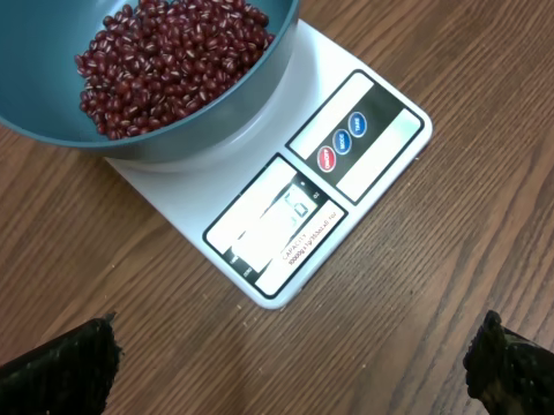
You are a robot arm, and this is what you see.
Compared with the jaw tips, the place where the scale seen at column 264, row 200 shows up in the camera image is higher.
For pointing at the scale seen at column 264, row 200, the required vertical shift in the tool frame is down.
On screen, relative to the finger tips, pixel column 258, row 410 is lower.
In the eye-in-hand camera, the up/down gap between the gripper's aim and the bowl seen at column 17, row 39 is 66 millimetres up.
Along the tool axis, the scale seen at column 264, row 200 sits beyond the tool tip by 130 millimetres.
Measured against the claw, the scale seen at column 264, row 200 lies left.
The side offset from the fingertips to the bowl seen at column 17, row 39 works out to 150 millimetres left.
